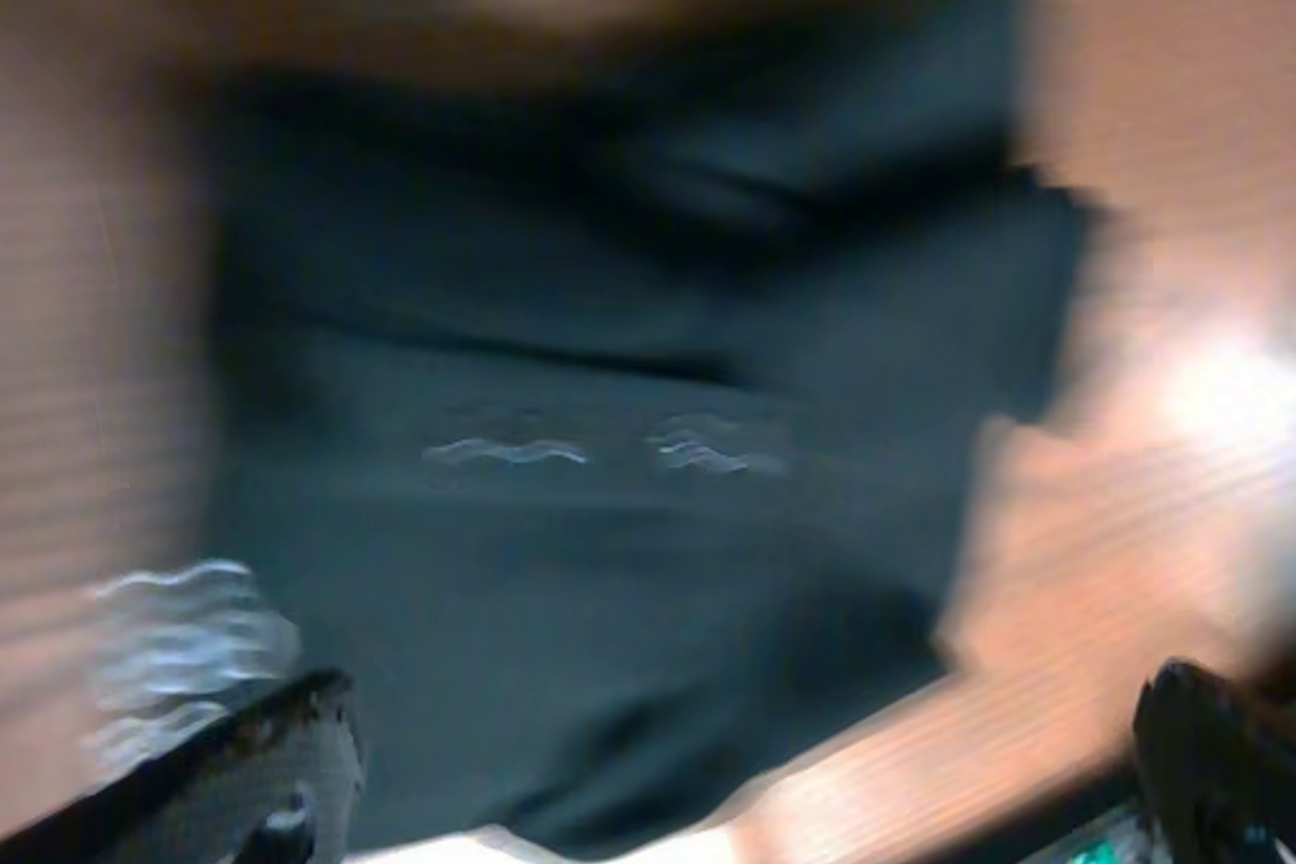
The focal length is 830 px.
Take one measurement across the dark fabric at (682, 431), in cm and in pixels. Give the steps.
Real span ≈ 23.6 cm
Opposite edges: (215, 495), (1051, 382)
Span in pixels = sqrt((1051 - 215)^2 + (495 - 382)^2) = 844 px
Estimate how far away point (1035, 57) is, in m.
0.23
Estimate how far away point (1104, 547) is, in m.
0.31
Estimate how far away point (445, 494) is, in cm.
19.9
